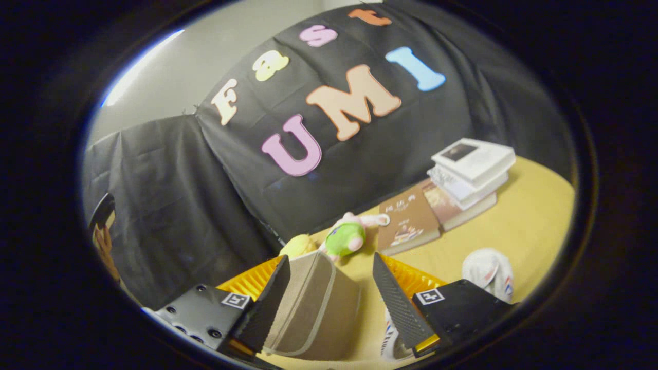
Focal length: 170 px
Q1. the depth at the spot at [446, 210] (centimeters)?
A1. 37 centimeters, roughly.

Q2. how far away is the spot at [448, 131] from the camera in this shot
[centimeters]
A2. It's 60 centimeters away.

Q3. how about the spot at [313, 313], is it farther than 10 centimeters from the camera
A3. Yep

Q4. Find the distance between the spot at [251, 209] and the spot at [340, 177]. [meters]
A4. Around 0.62 meters, point to point.

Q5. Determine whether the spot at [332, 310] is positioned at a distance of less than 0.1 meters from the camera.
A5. Nope

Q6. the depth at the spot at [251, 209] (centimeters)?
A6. Roughly 99 centimeters from the viewpoint.

